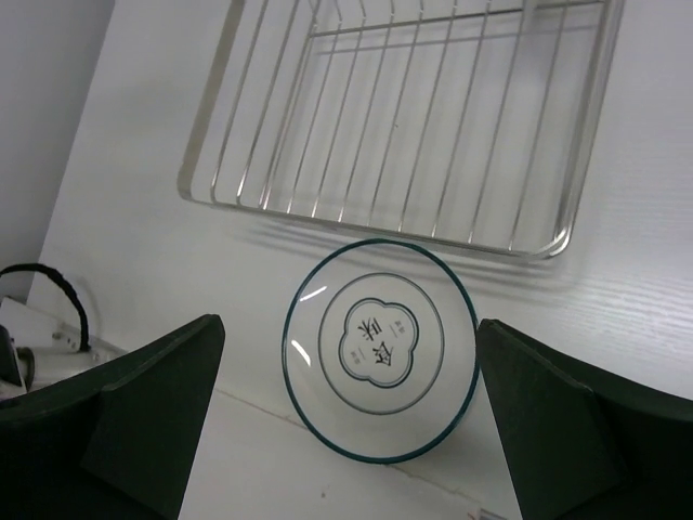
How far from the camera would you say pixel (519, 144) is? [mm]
332
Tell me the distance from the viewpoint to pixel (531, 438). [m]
0.105
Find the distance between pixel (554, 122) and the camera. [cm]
32.1
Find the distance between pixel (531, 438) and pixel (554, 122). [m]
0.285
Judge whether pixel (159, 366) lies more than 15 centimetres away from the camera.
No.
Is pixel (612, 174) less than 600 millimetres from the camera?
Yes.
